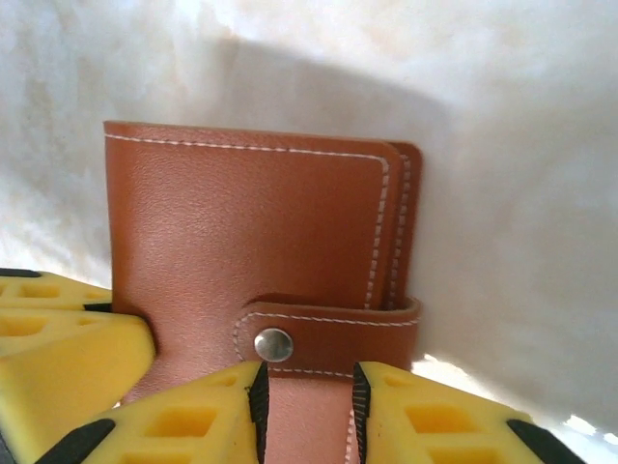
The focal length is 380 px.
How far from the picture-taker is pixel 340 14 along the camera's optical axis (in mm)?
104

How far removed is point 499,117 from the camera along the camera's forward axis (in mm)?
88

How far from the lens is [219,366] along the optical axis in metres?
0.107

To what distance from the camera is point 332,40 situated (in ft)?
0.348

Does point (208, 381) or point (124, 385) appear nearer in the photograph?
point (208, 381)

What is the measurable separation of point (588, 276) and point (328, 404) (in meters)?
0.071

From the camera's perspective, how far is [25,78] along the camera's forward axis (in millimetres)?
192

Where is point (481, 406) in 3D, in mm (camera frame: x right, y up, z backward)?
(31, -31, -68)

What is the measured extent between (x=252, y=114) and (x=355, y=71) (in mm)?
37

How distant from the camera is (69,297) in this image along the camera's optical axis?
107 mm

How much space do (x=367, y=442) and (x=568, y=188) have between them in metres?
0.070

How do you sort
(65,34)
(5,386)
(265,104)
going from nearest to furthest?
1. (5,386)
2. (265,104)
3. (65,34)

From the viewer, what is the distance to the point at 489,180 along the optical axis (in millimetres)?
91

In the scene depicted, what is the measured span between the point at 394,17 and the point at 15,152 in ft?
0.713

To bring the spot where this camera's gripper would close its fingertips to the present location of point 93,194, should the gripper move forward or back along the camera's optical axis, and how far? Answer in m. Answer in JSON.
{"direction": "forward", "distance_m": 0.084}

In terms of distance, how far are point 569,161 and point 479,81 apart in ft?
0.089

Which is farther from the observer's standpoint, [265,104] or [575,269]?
[265,104]

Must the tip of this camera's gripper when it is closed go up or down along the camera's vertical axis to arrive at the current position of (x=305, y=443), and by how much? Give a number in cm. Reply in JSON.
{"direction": "down", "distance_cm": 2.5}

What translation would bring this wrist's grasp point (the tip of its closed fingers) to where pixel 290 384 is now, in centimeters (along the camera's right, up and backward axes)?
(-0.6, -0.5, -0.9)

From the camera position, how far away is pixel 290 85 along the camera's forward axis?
11.5 centimetres

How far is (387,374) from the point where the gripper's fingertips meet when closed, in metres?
0.021

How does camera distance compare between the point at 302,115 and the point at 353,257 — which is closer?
the point at 353,257

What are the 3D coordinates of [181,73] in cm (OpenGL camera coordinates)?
(-4.7, 5.9, -13.7)

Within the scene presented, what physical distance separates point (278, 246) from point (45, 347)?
0.185 feet

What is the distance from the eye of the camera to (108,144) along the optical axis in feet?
0.318

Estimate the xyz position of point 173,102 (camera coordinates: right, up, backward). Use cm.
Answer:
(-5.1, 5.0, -14.1)

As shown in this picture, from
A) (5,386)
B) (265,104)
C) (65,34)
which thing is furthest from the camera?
(65,34)
